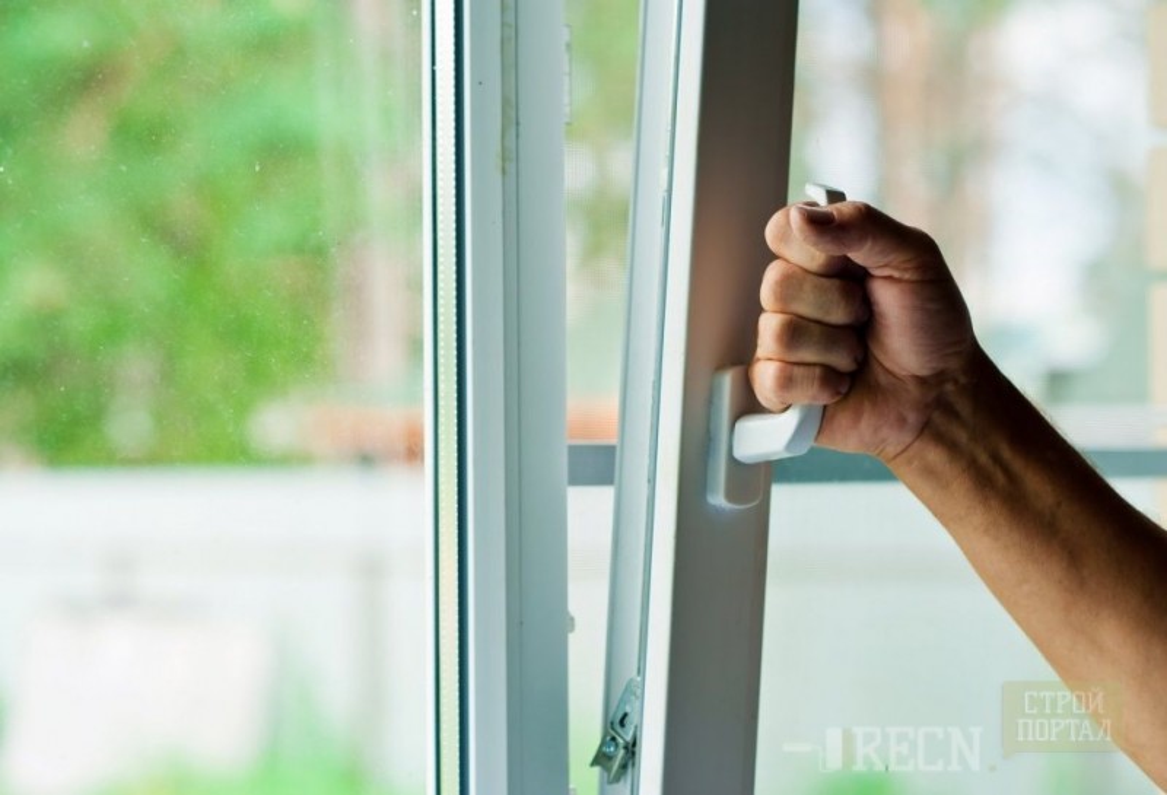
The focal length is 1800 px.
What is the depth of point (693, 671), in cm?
89.9
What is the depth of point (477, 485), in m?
0.97
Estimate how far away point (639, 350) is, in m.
0.99
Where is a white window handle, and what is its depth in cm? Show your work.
Position in the image: (754, 428)
Opposite edges: (728, 506), (827, 188)
Span in pixels = √((827 - 728)² + (506 - 188)²) = 333 px
Physical span ≈ 16.5 cm
Depth = focal length · physical span / span in pixels = 1800 · 16.5 / 333 = 89.2 cm
